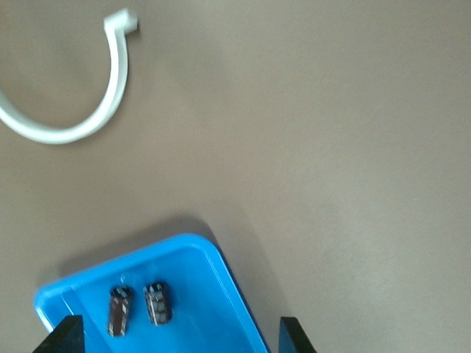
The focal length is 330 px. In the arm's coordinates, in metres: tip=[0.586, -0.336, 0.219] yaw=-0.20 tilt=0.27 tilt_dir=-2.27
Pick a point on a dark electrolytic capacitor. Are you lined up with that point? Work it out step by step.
Dark electrolytic capacitor: at (157, 293)
Going straight down, the gripper lands at: (219, 200)
Error right in the picture ~ -0.072 m
Error up in the picture ~ -0.108 m
Picture right, in the arm's axes = (cos(yaw), sin(yaw)) = (cos(-0.20), sin(-0.20)) = (0.980, -0.199)
Picture up, in the arm's axes = (-sin(yaw), cos(yaw)) = (0.199, 0.980)
Move = error right * picture right + error up * picture up = -0.072 * (0.980, -0.199) + (-0.108) * (0.199, 0.980) = (-0.092, -0.092) m
New position = tip + move = (0.586, -0.336) + (-0.092, -0.092) = (0.494, -0.428) m
Length of the move = sqrt((-0.092)**2 + (-0.092)**2) = 0.130 m
Lined up (within 0.02 m)? 0.130 >= 0.02, so no
